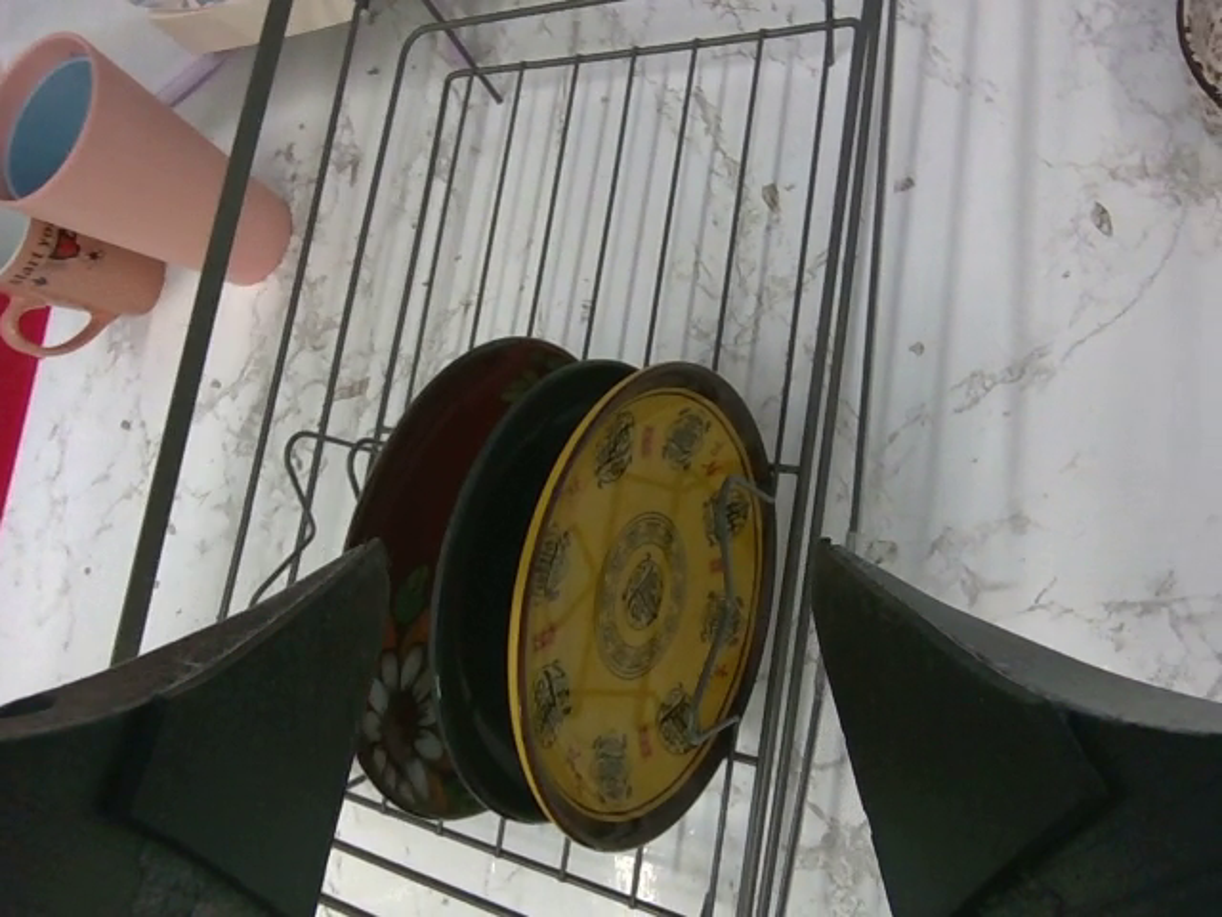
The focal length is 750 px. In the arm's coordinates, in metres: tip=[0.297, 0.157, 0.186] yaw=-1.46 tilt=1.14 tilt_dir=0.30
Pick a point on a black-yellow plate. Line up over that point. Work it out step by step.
Black-yellow plate: at (621, 572)
Going straight down, the gripper lands at: (762, 601)
Offset right in the picture ≈ -0.028 m
Offset up in the picture ≈ 0.007 m
Picture right, in the arm's axes = (cos(yaw), sin(yaw)) = (cos(-1.46), sin(-1.46)) = (0.111, -0.994)
Picture up, in the arm's axes = (-sin(yaw), cos(yaw)) = (0.994, 0.111)
Move = offset right * picture right + offset up * picture up = -0.028 * (0.111, -0.994) + 0.007 * (0.994, 0.111) = (0.004, 0.029) m
New position = tip + move = (0.297, 0.157) + (0.004, 0.029) = (0.301, 0.186) m
Length of the move = sqrt(0.004^2 + 0.029^2) = 0.029 m
Lined up to begin with (within 0.02 m)? 0.029 >= 0.02, so no
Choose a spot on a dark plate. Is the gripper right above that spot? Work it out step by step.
Dark plate: at (478, 568)
Going straight down, the gripper lands at: (762, 601)
Offset right in the picture ≈ -0.047 m
Offset up in the picture ≈ 0.004 m
Picture right, in the arm's axes = (cos(yaw), sin(yaw)) = (cos(-1.46), sin(-1.46)) = (0.111, -0.994)
Picture up, in the arm's axes = (-sin(yaw), cos(yaw)) = (0.994, 0.111)
Move = offset right * picture right + offset up * picture up = -0.047 * (0.111, -0.994) + 0.004 * (0.994, 0.111) = (-0.001, 0.047) m
New position = tip + move = (0.297, 0.157) + (-0.001, 0.047) = (0.296, 0.204) m
Length of the move = sqrt((-0.001)^2 + 0.047^2) = 0.047 m
Lined up (within 0.02 m)? 0.047 >= 0.02, so no
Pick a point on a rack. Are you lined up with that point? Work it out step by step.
Rack: at (669, 199)
Going straight down, the gripper lands at: (762, 601)
Offset right in the picture ≈ -0.032 m
Offset up in the picture ≈ 0.188 m
Picture right, in the arm's axes = (cos(yaw), sin(yaw)) = (cos(-1.46), sin(-1.46)) = (0.111, -0.994)
Picture up, in the arm's axes = (-sin(yaw), cos(yaw)) = (0.994, 0.111)
Move = offset right * picture right + offset up * picture up = -0.032 * (0.111, -0.994) + 0.188 * (0.994, 0.111) = (0.183, 0.053) m
New position = tip + move = (0.297, 0.157) + (0.183, 0.053) = (0.480, 0.210) m
Length of the move = sqrt(0.183^2 + 0.053^2) = 0.191 m
Lined up (within 0.02 m)? 0.191 >= 0.02, so no
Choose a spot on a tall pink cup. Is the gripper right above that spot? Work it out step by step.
Tall pink cup: at (100, 161)
Going straight down, the gripper lands at: (762, 601)
Offset right in the picture ≈ -0.264 m
Offset up in the picture ≈ 0.199 m
Picture right, in the arm's axes = (cos(yaw), sin(yaw)) = (cos(-1.46), sin(-1.46)) = (0.111, -0.994)
Picture up, in the arm's axes = (-sin(yaw), cos(yaw)) = (0.994, 0.111)
Move = offset right * picture right + offset up * picture up = -0.264 * (0.111, -0.994) + 0.199 * (0.994, 0.111) = (0.169, 0.285) m
New position = tip + move = (0.297, 0.157) + (0.169, 0.285) = (0.466, 0.442) m
Length of the move = sqrt(0.169^2 + 0.285^2) = 0.331 m
Lined up (within 0.02 m)? 0.331 >= 0.02, so no
